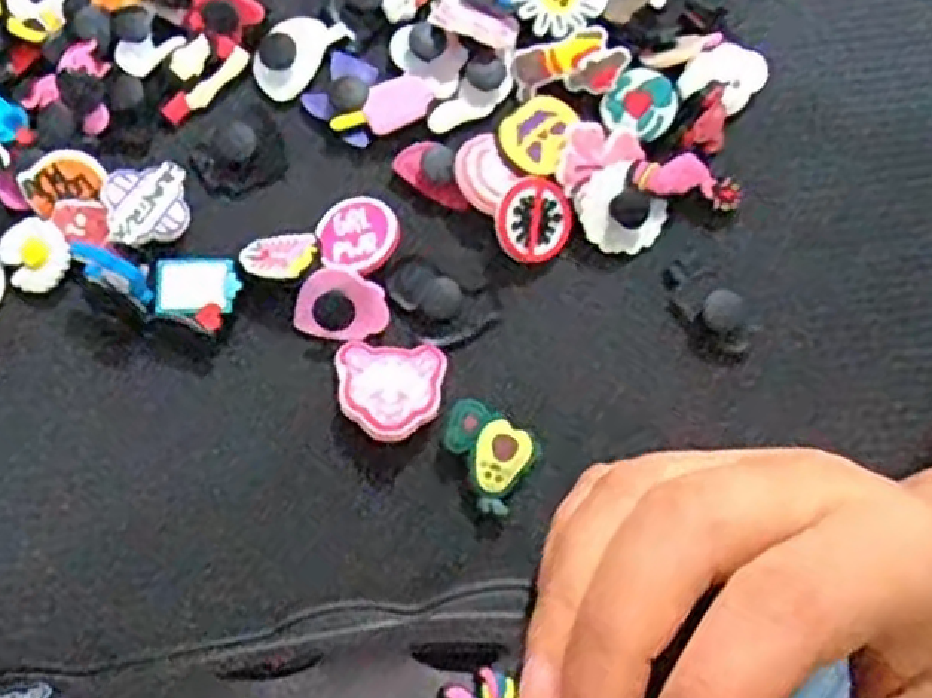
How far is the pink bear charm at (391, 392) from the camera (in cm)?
26.5
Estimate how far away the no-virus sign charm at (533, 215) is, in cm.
27.8
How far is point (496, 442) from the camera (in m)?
0.26
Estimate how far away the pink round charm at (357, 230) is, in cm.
27.8
